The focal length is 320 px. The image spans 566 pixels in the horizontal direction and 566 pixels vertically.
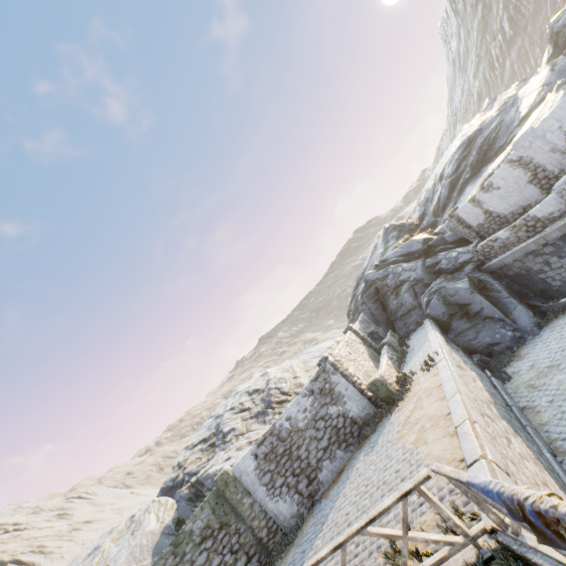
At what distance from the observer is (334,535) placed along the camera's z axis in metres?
8.42

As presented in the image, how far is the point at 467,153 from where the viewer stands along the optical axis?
2612 cm

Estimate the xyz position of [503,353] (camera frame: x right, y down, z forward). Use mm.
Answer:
(10756, 3412, 15433)

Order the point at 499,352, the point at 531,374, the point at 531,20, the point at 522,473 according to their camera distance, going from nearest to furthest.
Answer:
1. the point at 522,473
2. the point at 531,374
3. the point at 499,352
4. the point at 531,20

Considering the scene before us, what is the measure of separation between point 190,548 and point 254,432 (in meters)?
7.25

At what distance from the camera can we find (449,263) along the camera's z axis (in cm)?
1843

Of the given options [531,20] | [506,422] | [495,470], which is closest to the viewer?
[495,470]

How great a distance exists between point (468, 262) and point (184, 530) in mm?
18161

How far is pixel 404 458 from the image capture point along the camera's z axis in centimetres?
835

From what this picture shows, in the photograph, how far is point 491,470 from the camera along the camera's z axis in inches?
212

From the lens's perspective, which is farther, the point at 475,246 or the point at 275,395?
the point at 275,395

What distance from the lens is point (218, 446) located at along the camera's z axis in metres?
18.8

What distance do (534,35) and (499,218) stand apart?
92332mm

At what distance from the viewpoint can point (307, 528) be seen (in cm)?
1035

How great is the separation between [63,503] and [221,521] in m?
73.1

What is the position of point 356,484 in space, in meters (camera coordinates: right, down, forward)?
(2.27, 6.15, 9.69)

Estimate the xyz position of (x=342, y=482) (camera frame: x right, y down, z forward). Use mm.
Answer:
(2033, 6829, 10864)

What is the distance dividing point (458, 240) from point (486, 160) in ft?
31.1

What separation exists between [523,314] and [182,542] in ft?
56.1

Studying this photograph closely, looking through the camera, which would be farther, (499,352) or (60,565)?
(60,565)

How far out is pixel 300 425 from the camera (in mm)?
12487

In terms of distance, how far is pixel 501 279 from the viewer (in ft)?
54.2

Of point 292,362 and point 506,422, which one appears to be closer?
point 506,422
